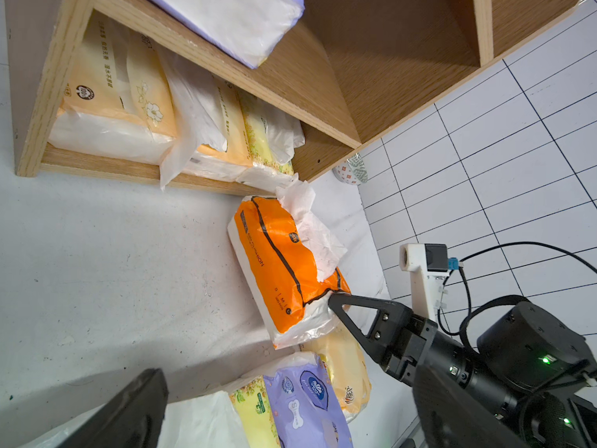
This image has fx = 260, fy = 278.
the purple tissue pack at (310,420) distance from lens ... 26.2 centimetres.
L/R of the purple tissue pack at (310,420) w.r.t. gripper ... Right.
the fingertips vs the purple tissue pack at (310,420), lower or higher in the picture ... Higher.
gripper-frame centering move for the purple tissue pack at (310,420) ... 3.0 centimetres right / 19.0 centimetres down.
